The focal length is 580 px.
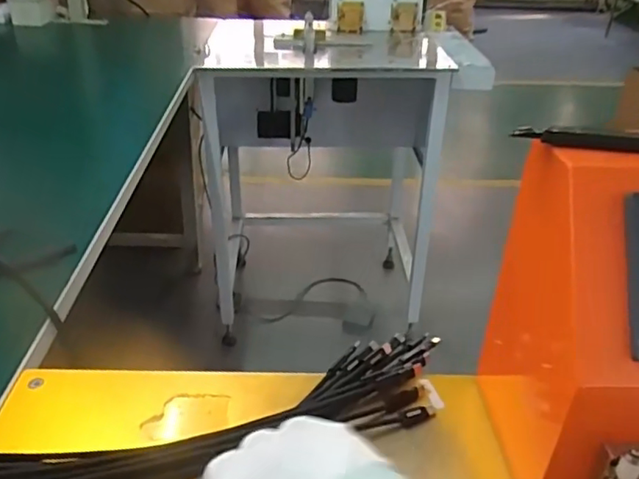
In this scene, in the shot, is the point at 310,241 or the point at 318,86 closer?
the point at 318,86

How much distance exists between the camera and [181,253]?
68.41 inches

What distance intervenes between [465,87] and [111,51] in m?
0.91

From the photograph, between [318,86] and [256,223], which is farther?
[256,223]

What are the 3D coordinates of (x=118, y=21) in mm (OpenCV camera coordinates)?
(-514, -558, 1477)

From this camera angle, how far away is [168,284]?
1.65m

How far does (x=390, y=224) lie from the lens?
5.693 feet

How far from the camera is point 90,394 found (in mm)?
407

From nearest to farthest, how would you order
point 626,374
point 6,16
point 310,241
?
point 626,374 → point 6,16 → point 310,241

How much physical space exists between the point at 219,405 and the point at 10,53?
1.32 metres

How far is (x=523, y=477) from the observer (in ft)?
1.19

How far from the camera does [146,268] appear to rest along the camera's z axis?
5.372ft

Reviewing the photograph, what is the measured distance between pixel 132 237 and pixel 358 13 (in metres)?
0.84

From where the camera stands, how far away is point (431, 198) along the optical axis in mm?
1337

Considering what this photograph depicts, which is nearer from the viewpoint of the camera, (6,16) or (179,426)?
(179,426)

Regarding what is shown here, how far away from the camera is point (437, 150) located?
4.088ft

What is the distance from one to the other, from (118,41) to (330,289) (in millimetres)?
910

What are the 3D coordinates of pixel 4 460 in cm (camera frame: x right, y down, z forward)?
(-19.4, 13.6, 35.5)

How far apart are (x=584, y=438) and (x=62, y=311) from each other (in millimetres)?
413

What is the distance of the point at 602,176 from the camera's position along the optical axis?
295mm

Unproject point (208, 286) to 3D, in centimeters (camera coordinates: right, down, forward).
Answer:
(-33.3, 14.0, 172.8)

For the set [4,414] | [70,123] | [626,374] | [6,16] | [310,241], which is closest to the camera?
[626,374]

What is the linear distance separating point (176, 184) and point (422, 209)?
0.70 metres
